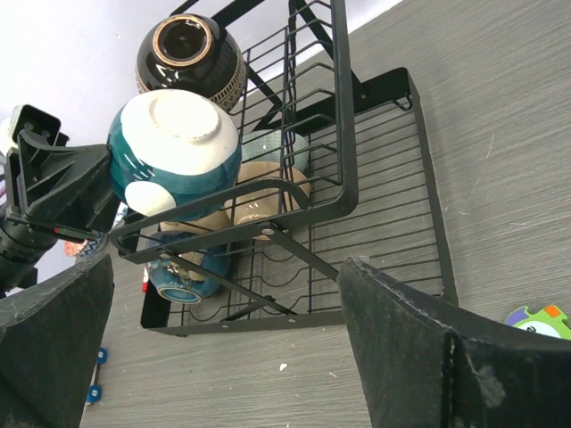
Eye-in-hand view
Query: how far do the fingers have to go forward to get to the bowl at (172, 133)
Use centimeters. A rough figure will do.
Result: The bowl at (172, 133) lies ahead of the gripper tips, along the gripper axis, by 15 centimeters.
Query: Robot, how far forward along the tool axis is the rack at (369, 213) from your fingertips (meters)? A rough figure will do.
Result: Moving straight along its axis, the tool tip reaches the level of the rack at (369, 213) after 0.22 meters.
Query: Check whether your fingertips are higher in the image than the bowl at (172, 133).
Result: No.
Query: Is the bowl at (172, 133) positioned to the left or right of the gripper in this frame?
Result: To line up with the bowl at (172, 133), the gripper must shift left.
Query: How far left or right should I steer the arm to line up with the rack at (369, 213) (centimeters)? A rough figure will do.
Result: The lateral shift required before the jaws line up with the rack at (369, 213) is 17 centimeters to the right.
